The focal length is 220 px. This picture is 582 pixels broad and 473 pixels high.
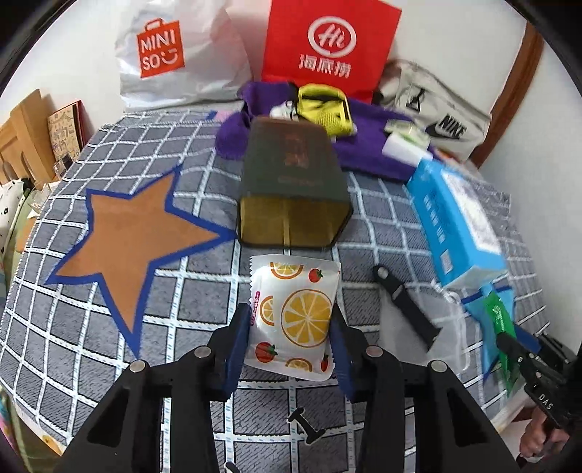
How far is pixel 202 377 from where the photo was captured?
0.065 m

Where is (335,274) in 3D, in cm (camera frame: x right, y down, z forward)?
(2.5, 1.1, 11.3)

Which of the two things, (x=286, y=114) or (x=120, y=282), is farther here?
(x=286, y=114)

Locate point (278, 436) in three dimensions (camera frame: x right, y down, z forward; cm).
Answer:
(-0.6, 12.3, 11.3)

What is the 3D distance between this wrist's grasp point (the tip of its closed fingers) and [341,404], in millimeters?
84

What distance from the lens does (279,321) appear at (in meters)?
0.106

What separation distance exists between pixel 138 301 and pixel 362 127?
0.422 metres

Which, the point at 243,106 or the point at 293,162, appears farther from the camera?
the point at 243,106

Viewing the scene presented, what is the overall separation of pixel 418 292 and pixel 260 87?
39.7cm

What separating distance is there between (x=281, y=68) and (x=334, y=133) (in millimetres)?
225

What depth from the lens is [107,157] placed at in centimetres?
21.8

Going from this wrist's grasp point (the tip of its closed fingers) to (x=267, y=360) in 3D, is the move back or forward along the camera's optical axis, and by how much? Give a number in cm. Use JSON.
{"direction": "back", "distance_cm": 2.6}

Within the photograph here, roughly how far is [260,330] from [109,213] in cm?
20.1

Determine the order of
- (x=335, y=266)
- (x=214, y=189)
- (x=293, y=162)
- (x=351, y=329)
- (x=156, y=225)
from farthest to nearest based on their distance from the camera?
(x=214, y=189) > (x=156, y=225) > (x=293, y=162) > (x=335, y=266) > (x=351, y=329)

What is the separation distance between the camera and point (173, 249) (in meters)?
0.171

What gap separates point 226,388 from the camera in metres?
0.066

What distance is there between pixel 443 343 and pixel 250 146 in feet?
0.824

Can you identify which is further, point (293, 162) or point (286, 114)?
point (286, 114)

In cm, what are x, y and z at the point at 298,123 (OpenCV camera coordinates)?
(1.0, -12.8, 19.5)

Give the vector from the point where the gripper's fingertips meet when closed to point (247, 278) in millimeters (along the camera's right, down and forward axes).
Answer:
(-31, -15, 41)

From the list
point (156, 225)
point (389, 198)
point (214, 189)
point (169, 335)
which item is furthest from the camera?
point (389, 198)

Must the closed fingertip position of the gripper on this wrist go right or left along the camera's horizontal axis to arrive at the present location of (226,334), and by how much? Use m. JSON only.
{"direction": "left", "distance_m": 0.026}

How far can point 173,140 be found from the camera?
24.9 centimetres

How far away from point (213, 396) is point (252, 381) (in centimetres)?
7.7

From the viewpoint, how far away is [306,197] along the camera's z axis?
0.464ft

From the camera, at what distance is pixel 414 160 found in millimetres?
284

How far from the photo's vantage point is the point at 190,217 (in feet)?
0.616
